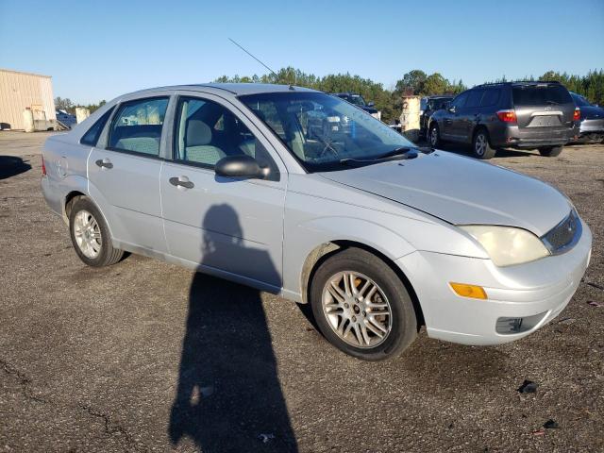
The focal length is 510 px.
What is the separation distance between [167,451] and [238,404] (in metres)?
0.47

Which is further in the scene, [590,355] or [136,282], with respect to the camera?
[136,282]

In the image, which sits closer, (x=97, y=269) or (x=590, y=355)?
(x=590, y=355)

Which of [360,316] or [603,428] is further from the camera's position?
[360,316]

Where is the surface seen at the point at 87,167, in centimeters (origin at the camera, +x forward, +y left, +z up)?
(470, 197, 54)

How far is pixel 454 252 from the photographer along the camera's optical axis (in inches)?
108

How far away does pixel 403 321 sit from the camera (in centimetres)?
300

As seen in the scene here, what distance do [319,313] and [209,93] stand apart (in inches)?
76.4

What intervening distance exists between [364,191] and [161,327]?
1845 millimetres

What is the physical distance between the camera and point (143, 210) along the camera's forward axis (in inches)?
168

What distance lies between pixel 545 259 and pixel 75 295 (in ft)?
12.1

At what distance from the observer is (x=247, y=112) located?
3.75 m

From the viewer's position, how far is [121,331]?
3748mm

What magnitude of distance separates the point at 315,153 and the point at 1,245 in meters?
4.28

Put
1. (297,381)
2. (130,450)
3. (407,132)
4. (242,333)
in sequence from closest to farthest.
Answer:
(130,450) → (297,381) → (242,333) → (407,132)

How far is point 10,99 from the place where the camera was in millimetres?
37219

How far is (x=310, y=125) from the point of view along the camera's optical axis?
3.96 metres

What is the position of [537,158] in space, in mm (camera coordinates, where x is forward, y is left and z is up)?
(12117, -5574, 1620)

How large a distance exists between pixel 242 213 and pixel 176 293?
1260mm

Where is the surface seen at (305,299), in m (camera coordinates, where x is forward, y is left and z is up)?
(3.51, -0.02, -0.50)

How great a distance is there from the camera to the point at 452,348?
11.1 ft

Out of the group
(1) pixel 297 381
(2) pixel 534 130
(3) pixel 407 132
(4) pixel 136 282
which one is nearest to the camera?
(1) pixel 297 381

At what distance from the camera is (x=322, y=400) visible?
9.37ft
